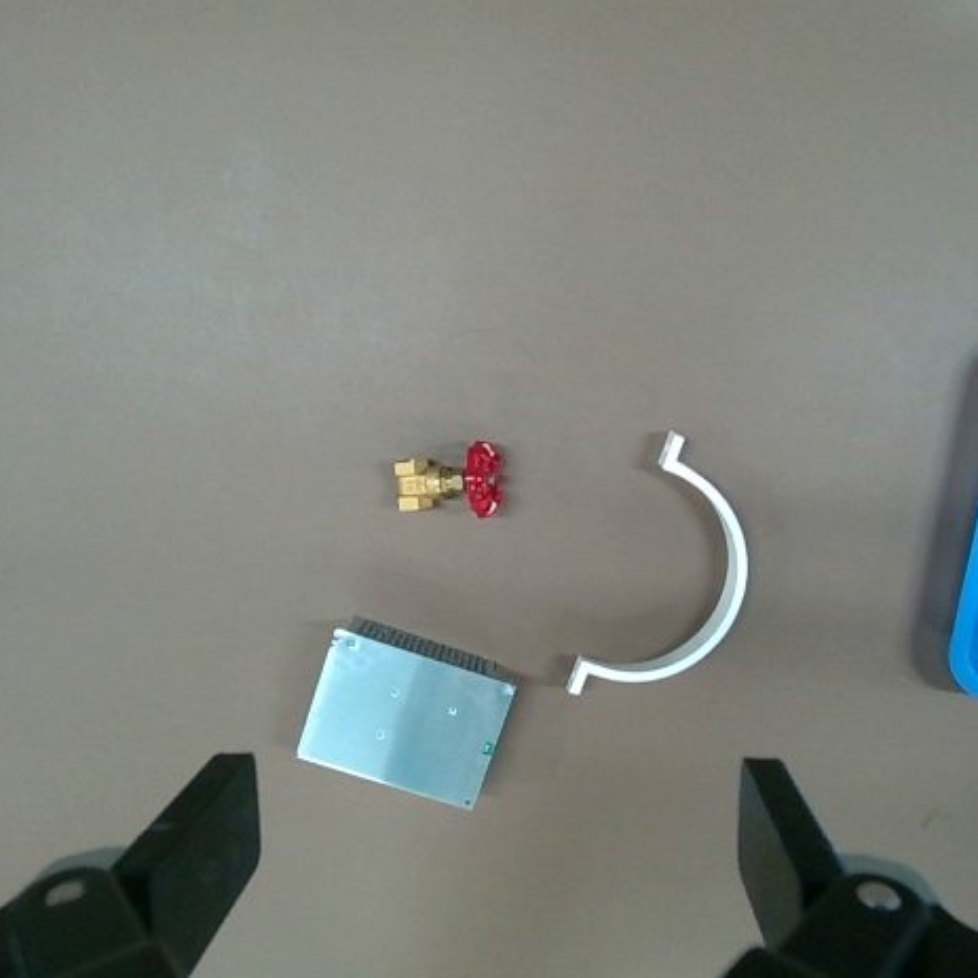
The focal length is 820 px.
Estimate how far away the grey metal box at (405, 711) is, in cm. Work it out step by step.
Actual span ≈ 12.8 cm
Edges: (319, 684), (496, 741)
Span in the image = sqrt((496 - 319)^2 + (741 - 684)^2) = 186 px
Depth = focal length * actual span / span in the image = 820 * 12.8 / 186 = 56.4 cm
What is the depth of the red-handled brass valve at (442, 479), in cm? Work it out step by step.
Actual span ≈ 7.1 cm
Edges: (398, 479), (501, 479)
Span in the image = 501 - 398 = 103 px
Depth = focal length * actual span / span in the image = 820 * 7.1 / 103 = 56.5 cm
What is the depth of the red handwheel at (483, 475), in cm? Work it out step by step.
Actual span ≈ 4.9 cm
Edges: (483, 442), (483, 516)
Span in the image = 516 - 442 = 74 px
Depth = focal length * actual span / span in the image = 820 * 4.9 / 74 = 54.3 cm
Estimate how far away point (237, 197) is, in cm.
55.2
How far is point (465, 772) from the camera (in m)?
0.571
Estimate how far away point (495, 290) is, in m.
0.568
